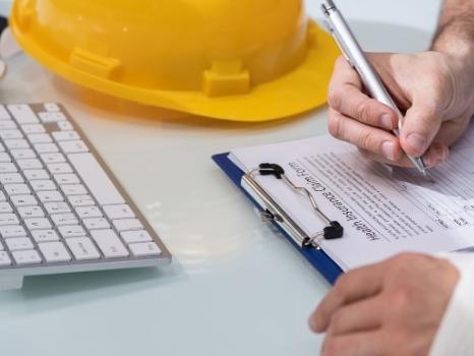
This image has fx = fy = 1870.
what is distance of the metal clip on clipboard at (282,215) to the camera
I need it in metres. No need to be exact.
1.08 metres or so.

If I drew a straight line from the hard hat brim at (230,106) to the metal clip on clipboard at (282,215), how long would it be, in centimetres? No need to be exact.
About 16 centimetres, straight-line.

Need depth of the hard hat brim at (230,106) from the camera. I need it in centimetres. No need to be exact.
Roughly 122 centimetres from the viewpoint.

